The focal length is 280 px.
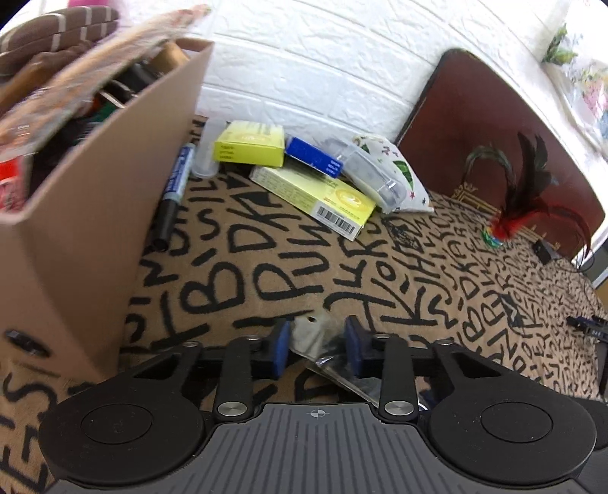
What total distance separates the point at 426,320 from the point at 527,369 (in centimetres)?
16.8

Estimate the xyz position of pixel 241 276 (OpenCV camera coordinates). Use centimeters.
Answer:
(-5.0, 1.2, 19.1)

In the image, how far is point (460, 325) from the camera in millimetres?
251

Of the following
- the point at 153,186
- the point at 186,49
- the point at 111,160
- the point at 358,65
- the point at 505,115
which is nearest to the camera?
the point at 111,160

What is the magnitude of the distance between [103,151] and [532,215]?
1.601ft

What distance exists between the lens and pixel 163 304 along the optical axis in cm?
15.4

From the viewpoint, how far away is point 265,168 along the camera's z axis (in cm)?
25.8

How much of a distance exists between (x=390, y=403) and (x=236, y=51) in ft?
1.33

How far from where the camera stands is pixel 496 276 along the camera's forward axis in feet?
1.14

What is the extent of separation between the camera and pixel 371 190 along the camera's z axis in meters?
0.29

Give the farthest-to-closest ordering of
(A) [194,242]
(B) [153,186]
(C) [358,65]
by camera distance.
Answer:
(C) [358,65] → (A) [194,242] → (B) [153,186]

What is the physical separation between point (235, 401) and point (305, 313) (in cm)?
12.8

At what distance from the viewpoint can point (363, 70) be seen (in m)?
0.33

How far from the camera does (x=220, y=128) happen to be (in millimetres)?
305

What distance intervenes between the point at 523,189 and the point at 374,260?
289 mm

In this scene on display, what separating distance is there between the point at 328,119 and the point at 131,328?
14.75 inches

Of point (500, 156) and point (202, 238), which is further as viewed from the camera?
point (500, 156)

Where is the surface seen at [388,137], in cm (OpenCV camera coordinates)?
(11.7, -19.5, 41.8)

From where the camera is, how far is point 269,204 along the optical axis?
25.5 centimetres

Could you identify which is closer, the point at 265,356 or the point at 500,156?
the point at 265,356

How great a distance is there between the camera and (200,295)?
168 millimetres

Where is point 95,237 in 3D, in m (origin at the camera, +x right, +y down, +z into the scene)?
(-0.078, -0.008, 0.079)

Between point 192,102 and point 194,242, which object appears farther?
point 192,102
